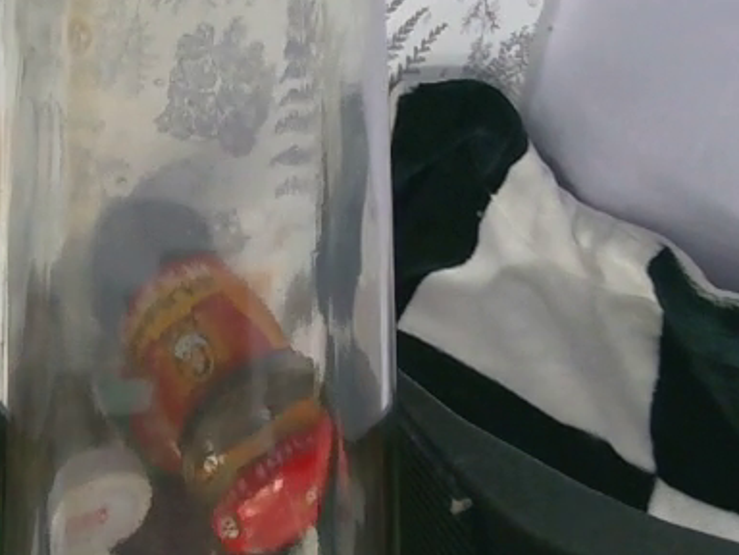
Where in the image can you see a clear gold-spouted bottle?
(189, 174)

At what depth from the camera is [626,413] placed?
1.583 feet

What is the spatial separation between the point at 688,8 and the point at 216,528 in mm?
380

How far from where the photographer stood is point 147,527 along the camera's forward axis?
101 mm

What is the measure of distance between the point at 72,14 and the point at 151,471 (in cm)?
6.3

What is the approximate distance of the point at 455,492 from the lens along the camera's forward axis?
90mm

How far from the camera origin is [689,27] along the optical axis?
0.415 meters

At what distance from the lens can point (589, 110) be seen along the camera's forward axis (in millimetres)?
488

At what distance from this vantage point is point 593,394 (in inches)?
18.97

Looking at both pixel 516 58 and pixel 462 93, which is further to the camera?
pixel 516 58

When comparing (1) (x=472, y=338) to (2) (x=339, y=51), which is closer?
(2) (x=339, y=51)

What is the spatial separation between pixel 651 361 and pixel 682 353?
0.016m

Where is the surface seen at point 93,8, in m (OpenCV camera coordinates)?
(-0.038, -0.038, 0.110)

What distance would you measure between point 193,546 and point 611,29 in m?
0.407

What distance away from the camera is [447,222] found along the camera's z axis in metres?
0.458

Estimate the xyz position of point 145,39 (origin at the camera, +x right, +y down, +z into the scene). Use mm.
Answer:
(-32, -34, 114)

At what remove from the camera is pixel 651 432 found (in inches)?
19.07

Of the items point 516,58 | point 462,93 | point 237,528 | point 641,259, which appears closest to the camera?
point 237,528
